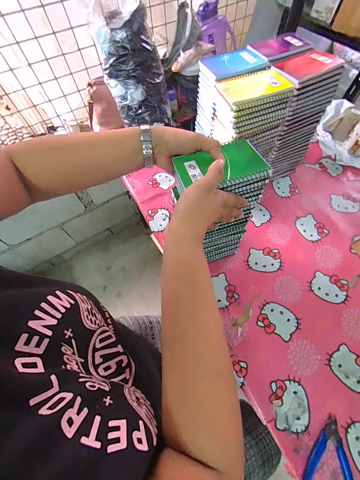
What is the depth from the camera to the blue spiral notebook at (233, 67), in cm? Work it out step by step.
Opposite edges: (201, 72), (263, 57)
Physical size parallel to the image plane ≈ 14.4 cm
Size in the image = √((263 - 201)² + (72 - 57)²) = 64 px
Focal length ≈ 210 px
Depth = focal length × physical size / size in the image = 210 × 14.4 / 64 = 47.2 cm
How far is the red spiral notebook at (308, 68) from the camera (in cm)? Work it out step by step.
Opposite edges: (272, 68), (343, 60)
Physical size parallel to the image plane ≈ 15.5 cm
Size in the image = √((343 - 272)² + (68 - 60)²) = 71 px
Depth = focal length × physical size / size in the image = 210 × 15.5 / 71 = 45.8 cm
